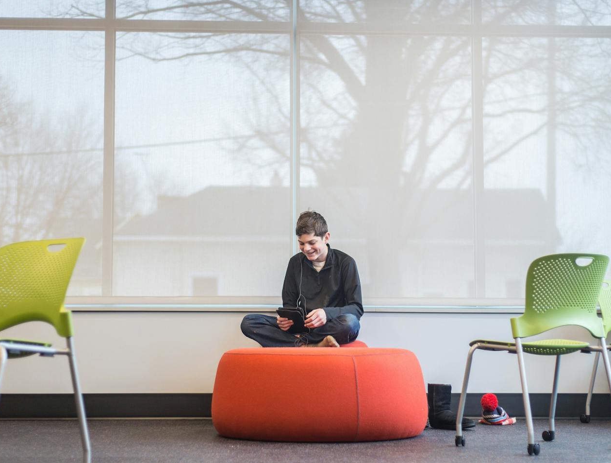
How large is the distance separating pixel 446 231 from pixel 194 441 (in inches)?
87.6

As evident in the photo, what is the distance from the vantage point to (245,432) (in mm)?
3365

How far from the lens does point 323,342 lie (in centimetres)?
383

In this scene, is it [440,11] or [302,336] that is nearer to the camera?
[302,336]

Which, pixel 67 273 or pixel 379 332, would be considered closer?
pixel 67 273

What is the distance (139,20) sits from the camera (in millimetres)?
4617

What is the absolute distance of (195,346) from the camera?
14.3 feet

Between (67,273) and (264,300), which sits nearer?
(67,273)

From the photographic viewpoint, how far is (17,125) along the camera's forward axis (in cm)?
454

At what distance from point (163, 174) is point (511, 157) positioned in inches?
96.2

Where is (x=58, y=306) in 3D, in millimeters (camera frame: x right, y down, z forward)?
(-936, 286, 2482)

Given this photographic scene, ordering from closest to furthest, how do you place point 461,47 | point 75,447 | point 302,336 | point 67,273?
1. point 67,273
2. point 75,447
3. point 302,336
4. point 461,47

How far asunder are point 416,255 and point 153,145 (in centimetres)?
198

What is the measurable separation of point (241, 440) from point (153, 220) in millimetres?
1759

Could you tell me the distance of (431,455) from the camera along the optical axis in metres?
2.99

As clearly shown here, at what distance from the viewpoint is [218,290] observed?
446cm

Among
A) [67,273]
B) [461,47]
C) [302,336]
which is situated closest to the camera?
[67,273]

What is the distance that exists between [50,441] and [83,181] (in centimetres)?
184

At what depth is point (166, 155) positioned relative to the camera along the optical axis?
4553 millimetres

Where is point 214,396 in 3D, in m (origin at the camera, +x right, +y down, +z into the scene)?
(-0.49, 0.90, 3.54)

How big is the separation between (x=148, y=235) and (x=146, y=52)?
1.29m

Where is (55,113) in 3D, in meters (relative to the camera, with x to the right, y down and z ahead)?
(-1.74, -0.82, 4.56)

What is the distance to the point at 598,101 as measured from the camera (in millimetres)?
4624
